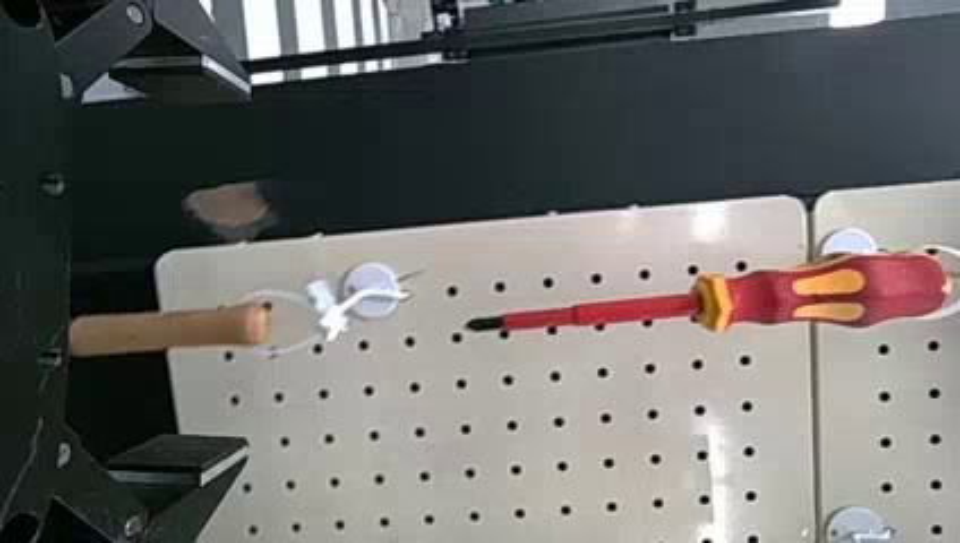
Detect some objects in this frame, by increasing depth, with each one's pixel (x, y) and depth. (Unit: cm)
1. red yellow screwdriver: [843, 290]; 19.8 cm
2. wooden handle: [247, 324]; 21.4 cm
3. white round hook: [854, 240]; 28.7 cm
4. white pegboard: [888, 397]; 29.9 cm
5. white round hook: [379, 277]; 30.0 cm
6. white pegboard: [413, 424]; 30.9 cm

